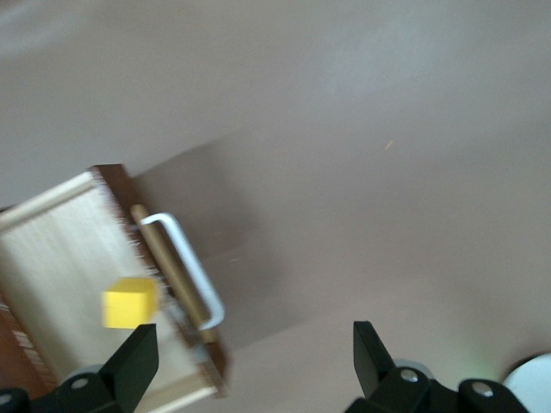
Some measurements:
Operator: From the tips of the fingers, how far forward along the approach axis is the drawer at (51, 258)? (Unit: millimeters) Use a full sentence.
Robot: Along where the gripper points, the separation between its tips and the drawer at (51, 258) is 291 millimeters.
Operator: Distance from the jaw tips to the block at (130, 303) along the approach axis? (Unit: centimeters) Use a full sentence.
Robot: The fingertips would come level with the block at (130, 303) after a forward move of 25.0 centimeters.
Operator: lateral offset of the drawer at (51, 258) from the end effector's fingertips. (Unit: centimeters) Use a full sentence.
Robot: The lateral move that lines the hand up with the drawer at (51, 258) is 29.9 centimeters to the left.
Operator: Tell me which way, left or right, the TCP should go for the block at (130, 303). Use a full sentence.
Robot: Aligning the TCP with the block at (130, 303) requires a shift to the left.
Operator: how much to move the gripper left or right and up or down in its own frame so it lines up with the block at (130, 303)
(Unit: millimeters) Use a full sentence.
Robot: Aligning the claw with the block at (130, 303) in the gripper's own frame takes 174 millimeters to the left and 91 millimeters down.
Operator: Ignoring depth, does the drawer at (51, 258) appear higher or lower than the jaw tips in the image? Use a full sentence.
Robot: The drawer at (51, 258) is higher in the image.
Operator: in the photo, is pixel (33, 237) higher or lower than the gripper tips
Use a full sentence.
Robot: In the photo, pixel (33, 237) appears higher than the gripper tips.
